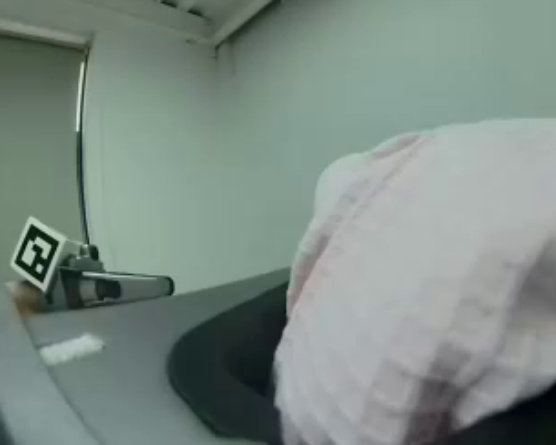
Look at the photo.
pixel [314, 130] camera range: 186.7 centimeters
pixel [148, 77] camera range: 218.2 centimeters
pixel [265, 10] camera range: 207.6 centimeters
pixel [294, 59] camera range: 189.8 centimeters
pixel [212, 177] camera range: 254.4 centimeters
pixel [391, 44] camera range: 130.2 centimeters
